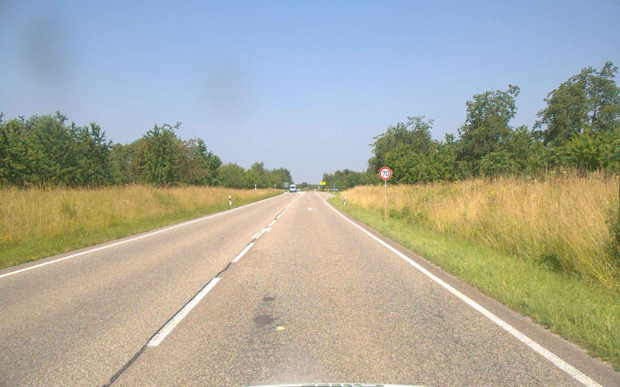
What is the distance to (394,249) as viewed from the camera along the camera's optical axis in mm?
13836

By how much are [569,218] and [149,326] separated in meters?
7.45

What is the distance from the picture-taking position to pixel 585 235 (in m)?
9.12

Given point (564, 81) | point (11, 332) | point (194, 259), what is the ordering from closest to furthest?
point (11, 332)
point (194, 259)
point (564, 81)

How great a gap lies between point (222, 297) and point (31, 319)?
2.46 meters

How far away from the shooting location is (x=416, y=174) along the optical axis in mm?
68273

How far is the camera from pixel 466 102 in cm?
5399

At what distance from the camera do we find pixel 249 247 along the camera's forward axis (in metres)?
14.4

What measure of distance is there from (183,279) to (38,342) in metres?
3.92

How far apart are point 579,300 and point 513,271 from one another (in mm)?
2349

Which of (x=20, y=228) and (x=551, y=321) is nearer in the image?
(x=551, y=321)

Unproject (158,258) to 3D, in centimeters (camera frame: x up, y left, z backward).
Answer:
(-149, 363, -1205)

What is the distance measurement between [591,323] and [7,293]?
7822 mm

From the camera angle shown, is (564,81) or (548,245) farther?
(564,81)

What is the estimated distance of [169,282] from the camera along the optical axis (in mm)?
8913

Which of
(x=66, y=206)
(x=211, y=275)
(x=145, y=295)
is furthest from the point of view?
(x=66, y=206)

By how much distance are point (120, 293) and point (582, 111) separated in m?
50.2

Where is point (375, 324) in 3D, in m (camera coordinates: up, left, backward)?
(-1.49, -0.70, -6.07)

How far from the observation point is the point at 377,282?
888cm

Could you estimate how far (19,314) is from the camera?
6591mm

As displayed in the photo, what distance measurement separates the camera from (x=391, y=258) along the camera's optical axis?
11906mm

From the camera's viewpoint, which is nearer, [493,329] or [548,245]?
[493,329]

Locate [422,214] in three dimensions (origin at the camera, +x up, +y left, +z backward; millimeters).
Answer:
(-928, -4370, -21250)
